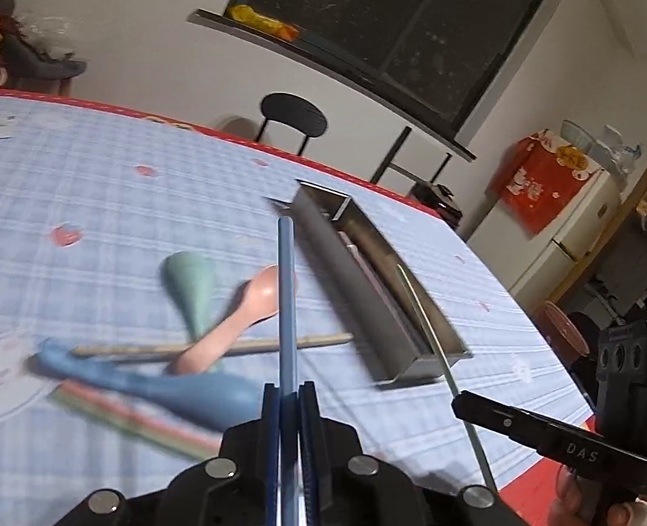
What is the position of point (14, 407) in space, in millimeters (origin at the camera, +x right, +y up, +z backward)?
(-156, -69, -130)

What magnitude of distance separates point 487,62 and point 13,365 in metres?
2.239

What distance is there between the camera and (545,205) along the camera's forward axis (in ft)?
5.787

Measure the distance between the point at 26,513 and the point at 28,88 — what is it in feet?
3.590

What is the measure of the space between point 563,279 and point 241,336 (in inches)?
91.42

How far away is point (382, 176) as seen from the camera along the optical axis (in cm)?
178.3

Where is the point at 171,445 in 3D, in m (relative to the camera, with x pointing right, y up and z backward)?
(-0.080, -0.096, -0.168)

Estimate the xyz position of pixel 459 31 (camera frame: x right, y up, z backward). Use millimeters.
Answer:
(700, 1168, -1515)

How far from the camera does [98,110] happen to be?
0.455 meters

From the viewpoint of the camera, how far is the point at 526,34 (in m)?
1.572

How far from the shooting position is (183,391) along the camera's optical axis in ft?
0.616

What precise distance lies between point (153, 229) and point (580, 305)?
384.2 cm

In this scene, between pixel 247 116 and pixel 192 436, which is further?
pixel 247 116

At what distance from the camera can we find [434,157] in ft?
6.036

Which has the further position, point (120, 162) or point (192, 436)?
point (120, 162)

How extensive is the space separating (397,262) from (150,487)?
0.356 metres

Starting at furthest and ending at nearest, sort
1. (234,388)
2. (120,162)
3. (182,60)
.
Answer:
(182,60)
(120,162)
(234,388)

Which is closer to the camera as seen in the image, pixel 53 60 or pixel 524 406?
pixel 524 406

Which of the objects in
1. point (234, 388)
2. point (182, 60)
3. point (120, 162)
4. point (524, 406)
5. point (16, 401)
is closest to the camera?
point (16, 401)

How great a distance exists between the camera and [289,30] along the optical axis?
1.138 metres

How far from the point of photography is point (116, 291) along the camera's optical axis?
230mm

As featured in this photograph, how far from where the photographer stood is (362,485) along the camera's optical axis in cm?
6.9

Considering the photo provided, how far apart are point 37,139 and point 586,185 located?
2144 mm
